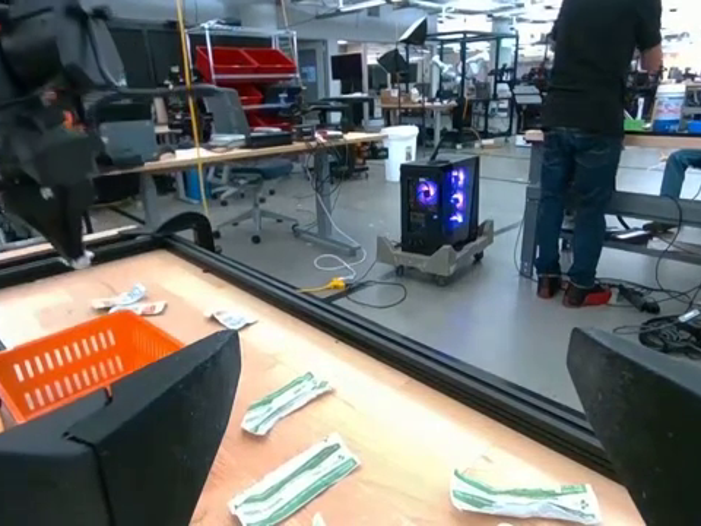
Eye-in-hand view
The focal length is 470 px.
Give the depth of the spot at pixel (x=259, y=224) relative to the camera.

3.15 m.

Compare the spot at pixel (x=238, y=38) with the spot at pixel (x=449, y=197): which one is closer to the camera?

The spot at pixel (x=449, y=197).

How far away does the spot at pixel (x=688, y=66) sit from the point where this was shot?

3.59 m.

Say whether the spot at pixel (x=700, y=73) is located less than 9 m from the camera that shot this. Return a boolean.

True

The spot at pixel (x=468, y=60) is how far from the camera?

4.24 m.

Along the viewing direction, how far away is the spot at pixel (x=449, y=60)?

4.29 m.

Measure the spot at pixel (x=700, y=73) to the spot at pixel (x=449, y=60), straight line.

1.96 m.

